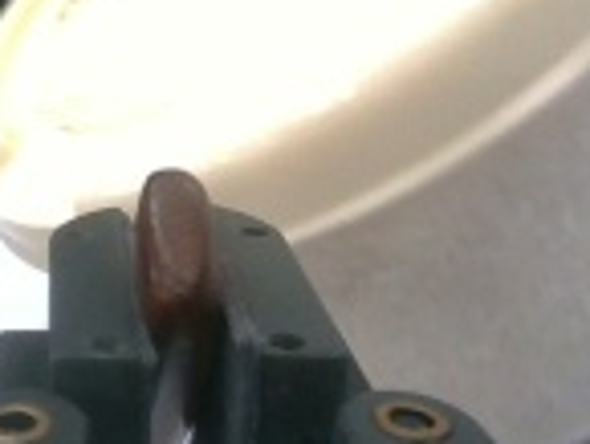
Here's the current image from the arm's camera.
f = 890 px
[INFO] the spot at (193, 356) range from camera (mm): 92
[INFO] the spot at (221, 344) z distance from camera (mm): 86
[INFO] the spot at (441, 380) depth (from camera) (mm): 213
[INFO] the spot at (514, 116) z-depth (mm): 159
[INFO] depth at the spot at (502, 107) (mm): 159
